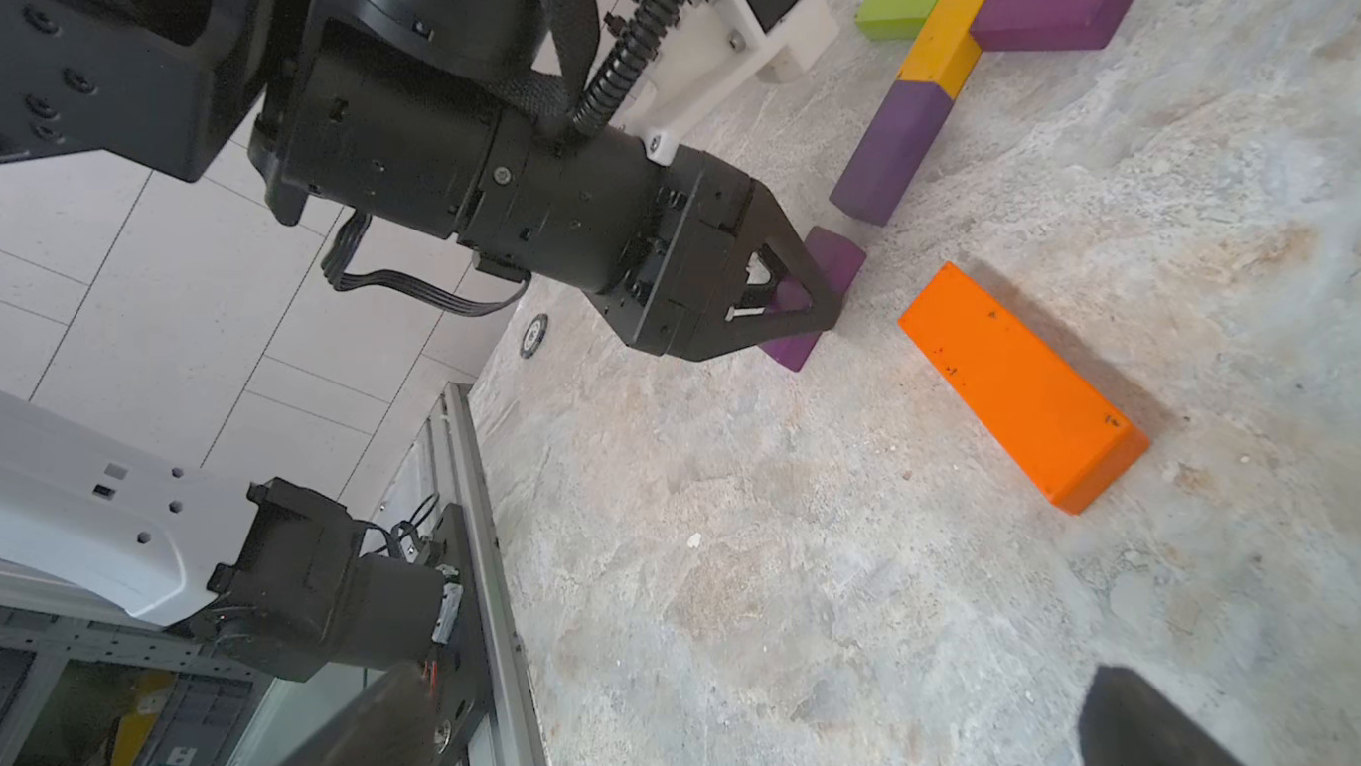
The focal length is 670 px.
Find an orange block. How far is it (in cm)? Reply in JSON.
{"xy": [1073, 440], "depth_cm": 18.5}
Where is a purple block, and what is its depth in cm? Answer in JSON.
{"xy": [1053, 6], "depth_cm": 25.9}
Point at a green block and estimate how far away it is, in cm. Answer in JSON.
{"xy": [900, 1], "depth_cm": 34.4}
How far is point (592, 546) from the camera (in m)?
0.38
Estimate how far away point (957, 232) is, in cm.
27.0
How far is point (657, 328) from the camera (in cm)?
24.0
